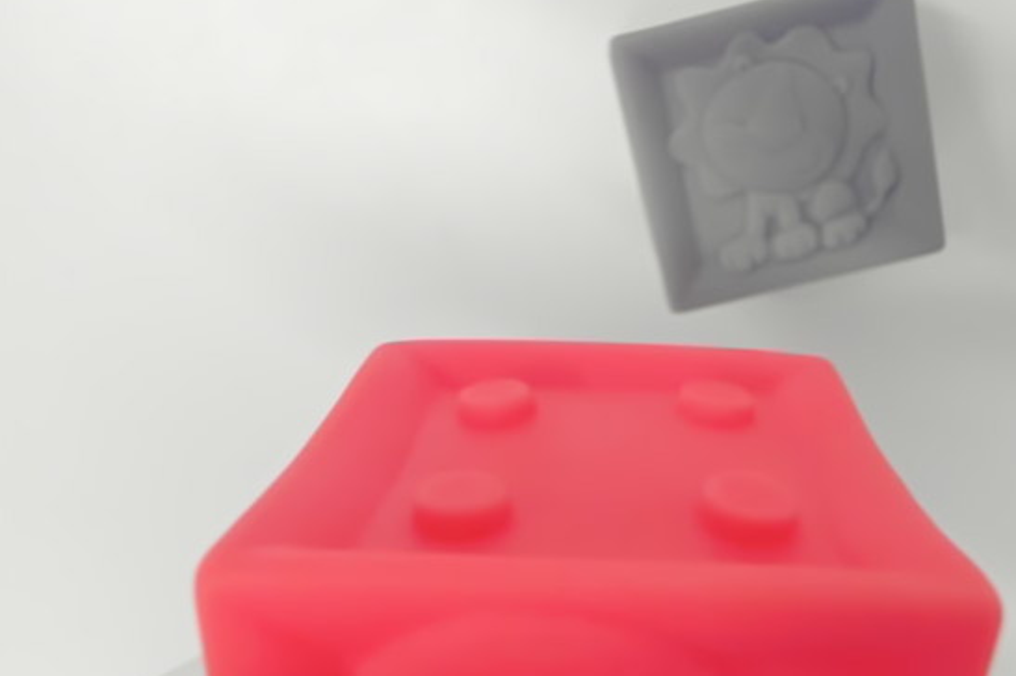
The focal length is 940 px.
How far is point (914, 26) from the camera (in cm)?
16.9
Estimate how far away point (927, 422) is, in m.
0.25
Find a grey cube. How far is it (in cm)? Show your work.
Position in the image: (777, 112)
Opposite edges: (638, 174), (925, 106)
Size in pixels = √((925 - 638)² + (174 - 106)²) = 295 px
True size ≈ 5.4 cm
Depth = focal length · true size / size in pixels = 940 · 5.4 / 295 = 17.2 cm
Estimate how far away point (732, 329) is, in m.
0.24
